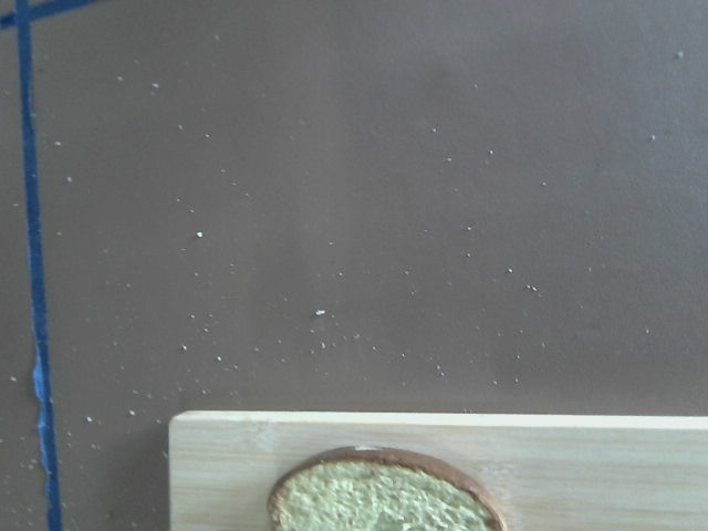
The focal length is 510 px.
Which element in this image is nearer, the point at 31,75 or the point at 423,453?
the point at 423,453

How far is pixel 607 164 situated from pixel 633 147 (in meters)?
0.013

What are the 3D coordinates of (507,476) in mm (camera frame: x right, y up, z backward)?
(68, -95, -229)

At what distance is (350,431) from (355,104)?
0.541 feet

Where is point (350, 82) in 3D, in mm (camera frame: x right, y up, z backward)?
(-3, 95, -267)

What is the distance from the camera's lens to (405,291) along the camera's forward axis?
0.846 ft

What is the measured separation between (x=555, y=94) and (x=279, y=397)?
206 mm

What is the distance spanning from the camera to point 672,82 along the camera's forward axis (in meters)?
0.234

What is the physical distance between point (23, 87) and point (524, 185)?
30.2 centimetres

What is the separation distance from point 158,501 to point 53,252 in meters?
0.157

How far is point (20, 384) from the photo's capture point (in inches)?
12.10

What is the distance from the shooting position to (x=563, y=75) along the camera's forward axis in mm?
244

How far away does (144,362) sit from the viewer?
0.289 metres

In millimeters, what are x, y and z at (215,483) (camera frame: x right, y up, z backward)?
(-71, -112, -259)

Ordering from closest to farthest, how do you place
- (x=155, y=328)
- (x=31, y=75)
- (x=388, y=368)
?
(x=388, y=368) → (x=155, y=328) → (x=31, y=75)

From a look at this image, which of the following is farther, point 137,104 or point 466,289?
point 137,104

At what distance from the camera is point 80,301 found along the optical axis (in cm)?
30.0

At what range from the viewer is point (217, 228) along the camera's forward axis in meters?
0.282

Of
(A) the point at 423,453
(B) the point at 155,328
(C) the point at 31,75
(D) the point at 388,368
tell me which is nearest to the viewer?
(A) the point at 423,453

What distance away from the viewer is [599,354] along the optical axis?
237mm

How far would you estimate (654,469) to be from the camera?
21.6 cm

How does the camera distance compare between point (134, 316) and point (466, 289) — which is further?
point (134, 316)

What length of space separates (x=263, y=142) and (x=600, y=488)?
232 millimetres
